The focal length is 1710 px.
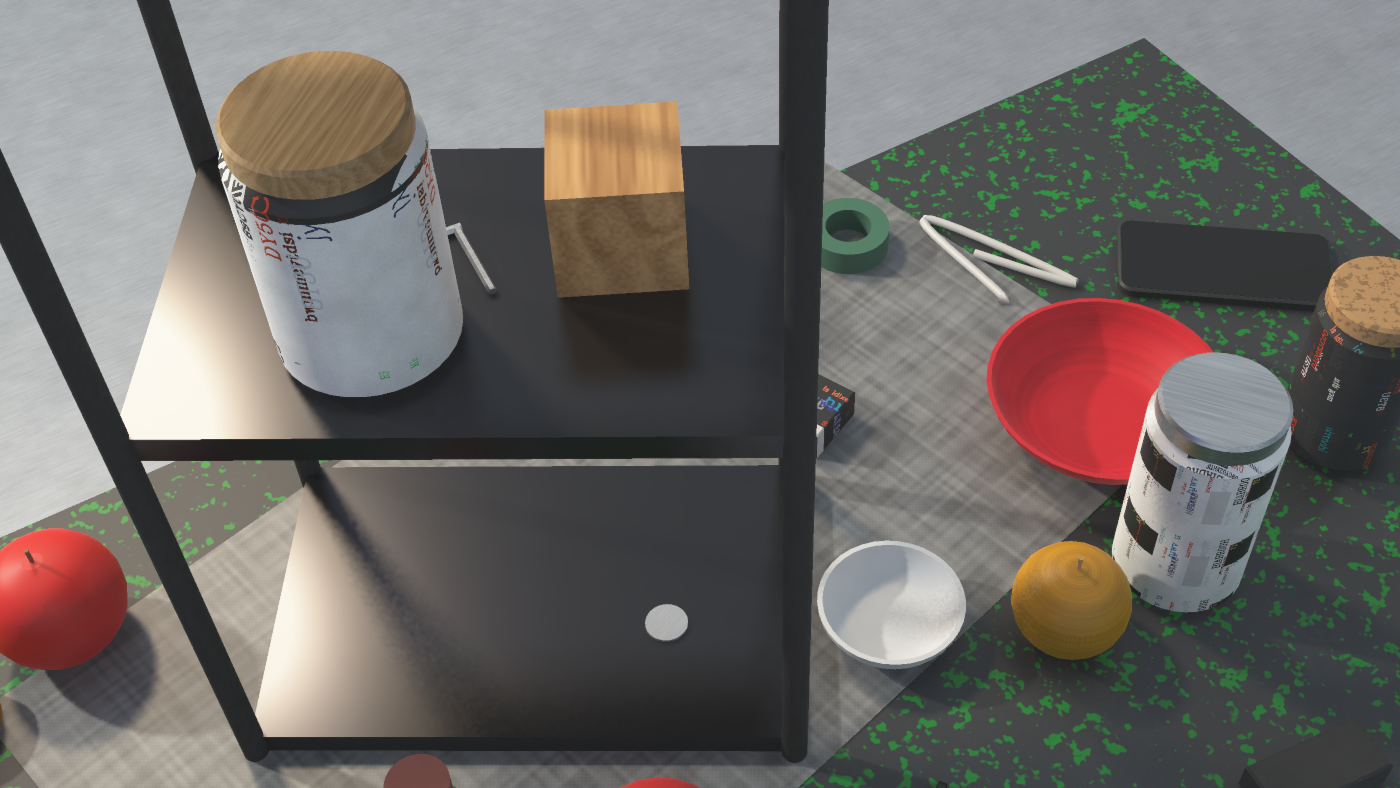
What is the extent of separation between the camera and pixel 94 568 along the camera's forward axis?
95.8 centimetres

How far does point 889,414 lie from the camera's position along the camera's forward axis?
1093 mm

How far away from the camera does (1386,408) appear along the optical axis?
1.002 metres

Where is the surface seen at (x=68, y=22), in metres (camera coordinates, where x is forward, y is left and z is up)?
(2.779, 1.025, 0.603)

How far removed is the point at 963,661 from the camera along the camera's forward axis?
973 millimetres

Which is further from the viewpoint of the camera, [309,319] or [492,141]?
[492,141]

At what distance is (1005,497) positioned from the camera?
1.047 metres

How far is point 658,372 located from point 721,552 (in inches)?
10.71

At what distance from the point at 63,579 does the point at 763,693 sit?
391 millimetres

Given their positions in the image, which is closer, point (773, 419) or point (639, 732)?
point (773, 419)

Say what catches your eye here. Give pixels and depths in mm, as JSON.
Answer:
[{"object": "phone", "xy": [1222, 264], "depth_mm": 1159}, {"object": "hex key", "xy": [472, 256], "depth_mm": 805}]

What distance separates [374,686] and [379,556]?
3.51 inches

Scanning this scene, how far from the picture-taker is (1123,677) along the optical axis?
3.157 ft

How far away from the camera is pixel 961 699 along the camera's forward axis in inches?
37.66

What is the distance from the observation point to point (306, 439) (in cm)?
74.1

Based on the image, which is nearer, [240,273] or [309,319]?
[309,319]

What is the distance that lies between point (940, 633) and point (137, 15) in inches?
87.57

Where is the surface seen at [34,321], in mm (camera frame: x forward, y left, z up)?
(2339, 909, 99)
